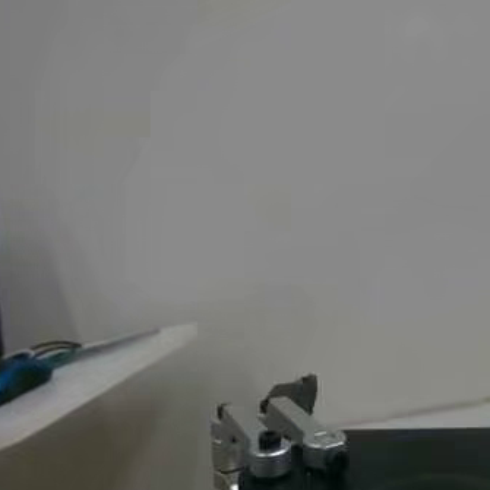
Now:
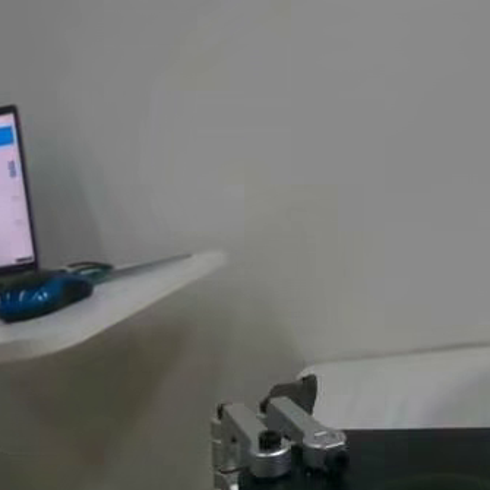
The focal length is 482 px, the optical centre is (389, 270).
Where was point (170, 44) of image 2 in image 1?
[142, 124]
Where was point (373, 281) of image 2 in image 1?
[350, 347]
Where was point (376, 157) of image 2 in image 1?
[347, 224]
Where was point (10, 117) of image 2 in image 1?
out of view
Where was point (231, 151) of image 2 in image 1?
[203, 224]
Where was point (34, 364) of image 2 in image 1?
out of view
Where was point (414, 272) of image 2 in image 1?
[391, 337]
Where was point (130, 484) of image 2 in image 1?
out of view
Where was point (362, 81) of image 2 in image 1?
[329, 151]
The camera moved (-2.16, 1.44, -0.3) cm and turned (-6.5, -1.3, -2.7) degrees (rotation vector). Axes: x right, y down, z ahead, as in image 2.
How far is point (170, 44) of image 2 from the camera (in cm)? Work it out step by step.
In image 1: (142, 124)
Lens distortion: small
Without the rotation = (142, 124) rotated by (6.5, 1.3, 2.7) degrees = (154, 52)
Disparity in x = 154 − 170 = -16 px
Pixels from centre = 154 − 389 = -235 px
Depth = (focal length × move right − pixels from centre × move ahead) / disparity = (482 × (-2.16) − (-235) × (-0.3)) / (-16) = (-1041.12 − 70.5) / (-16) = -1111.62 / (-16) = 69.5 cm
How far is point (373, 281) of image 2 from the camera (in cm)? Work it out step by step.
In image 1: (350, 347)
Lens distortion: small
Without the rotation = (350, 347) rotated by (6.5, 1.3, 2.7) degrees = (359, 290)
Disparity in x = 359 − 373 = -14 px
Pixels from centre = 359 − 389 = -30 px
Depth = (focal length × move right − pixels from centre × move ahead) / disparity = (482 × (-2.16) − (-30) × (-0.3)) / (-14) = (-1041.12 − 9) / (-14) = -1050.12 / (-14) = 75.0 cm
